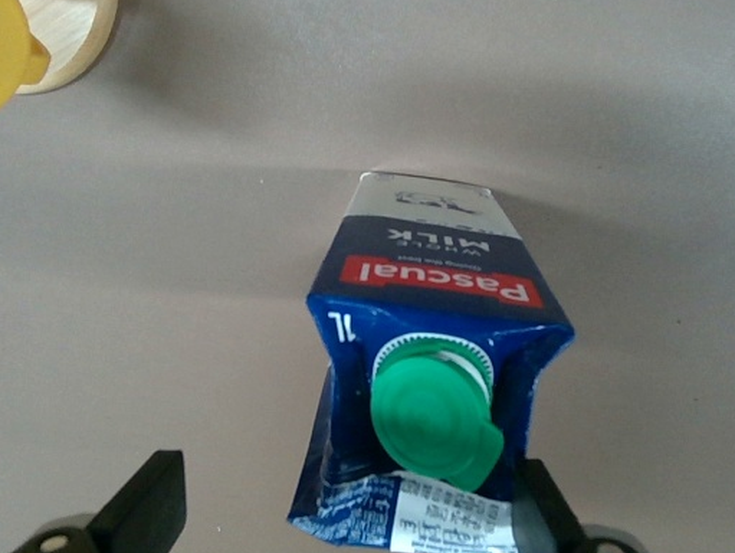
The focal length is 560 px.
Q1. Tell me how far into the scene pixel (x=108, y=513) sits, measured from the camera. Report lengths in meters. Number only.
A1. 0.12

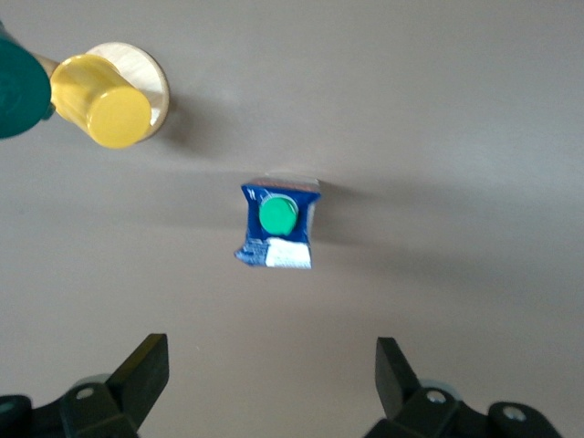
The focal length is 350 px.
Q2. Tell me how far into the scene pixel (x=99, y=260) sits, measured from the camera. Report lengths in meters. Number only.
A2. 0.53

